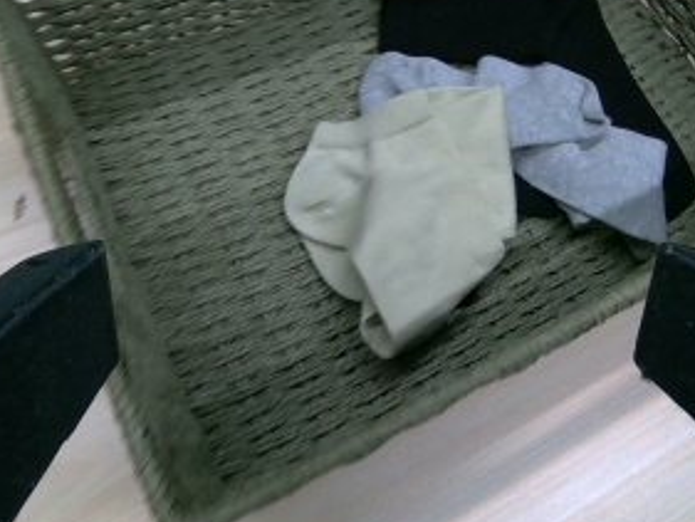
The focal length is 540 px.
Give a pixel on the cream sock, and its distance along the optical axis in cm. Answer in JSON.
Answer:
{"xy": [414, 204], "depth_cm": 27.3}

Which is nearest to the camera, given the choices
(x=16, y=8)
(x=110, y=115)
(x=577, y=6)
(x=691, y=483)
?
(x=16, y=8)

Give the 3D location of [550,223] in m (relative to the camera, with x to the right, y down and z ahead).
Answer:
(0.116, -0.021, 0.308)

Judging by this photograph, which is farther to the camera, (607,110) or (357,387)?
(607,110)

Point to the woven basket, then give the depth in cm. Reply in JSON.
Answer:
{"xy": [189, 384], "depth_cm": 26.1}

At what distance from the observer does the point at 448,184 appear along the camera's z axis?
0.274 meters

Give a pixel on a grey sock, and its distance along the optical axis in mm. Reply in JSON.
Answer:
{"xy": [584, 149], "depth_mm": 300}

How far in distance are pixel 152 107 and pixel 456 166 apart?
178 millimetres

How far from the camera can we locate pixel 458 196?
274 millimetres

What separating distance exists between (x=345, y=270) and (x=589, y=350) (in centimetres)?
13.8

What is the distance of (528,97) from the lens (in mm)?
311

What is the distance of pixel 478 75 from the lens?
32.4cm

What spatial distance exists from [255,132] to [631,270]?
22.7 centimetres

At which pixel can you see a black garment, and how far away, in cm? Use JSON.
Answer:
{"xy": [483, 13], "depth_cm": 34.8}

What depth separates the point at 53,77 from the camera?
27.6 centimetres

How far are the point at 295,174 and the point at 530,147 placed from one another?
0.130 meters

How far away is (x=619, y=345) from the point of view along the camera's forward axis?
0.954 feet

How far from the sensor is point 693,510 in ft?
0.870

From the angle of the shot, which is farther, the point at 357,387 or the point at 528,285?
the point at 528,285

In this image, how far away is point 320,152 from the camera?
0.294 metres

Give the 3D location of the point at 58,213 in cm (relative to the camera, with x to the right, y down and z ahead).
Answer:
(-9.3, -1.5, 17.0)
